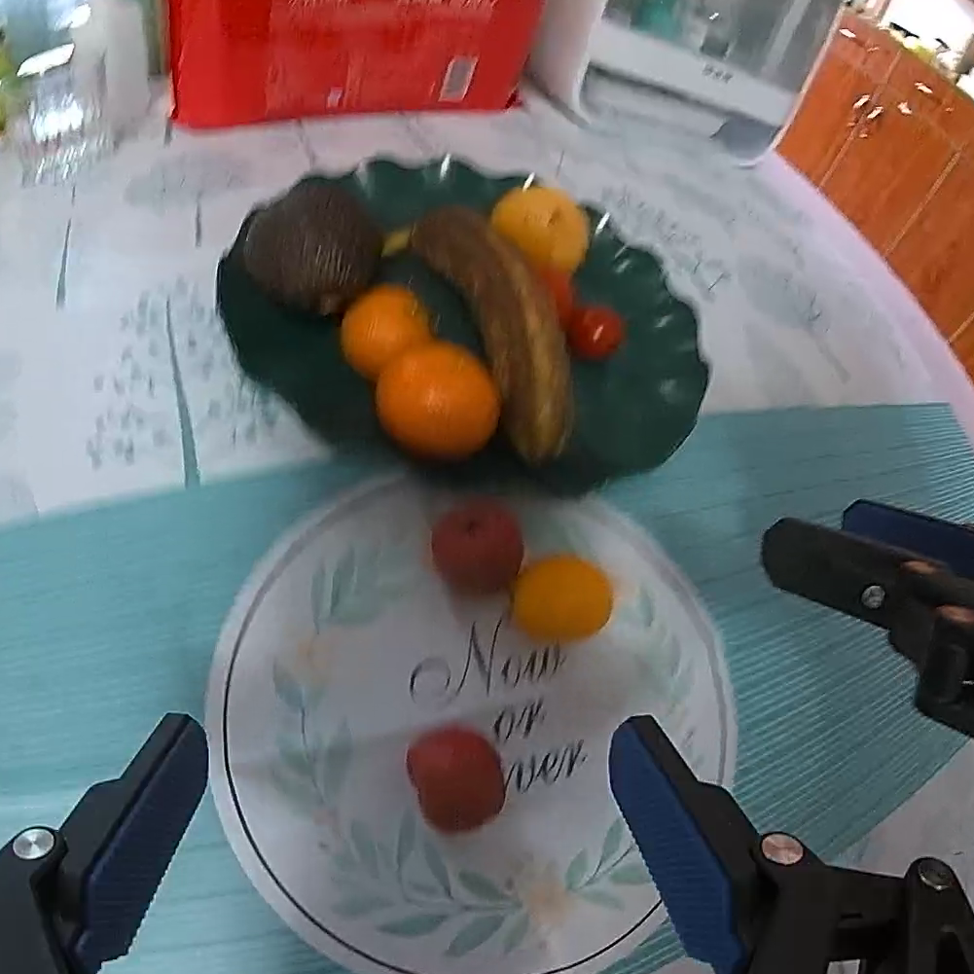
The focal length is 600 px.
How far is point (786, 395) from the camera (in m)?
0.301
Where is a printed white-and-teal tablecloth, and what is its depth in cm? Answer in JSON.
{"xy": [15, 608], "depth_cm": 19.9}
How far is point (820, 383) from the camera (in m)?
0.314
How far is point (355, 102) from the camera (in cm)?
36.1
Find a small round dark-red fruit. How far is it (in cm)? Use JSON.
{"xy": [454, 777], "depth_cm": 17.0}
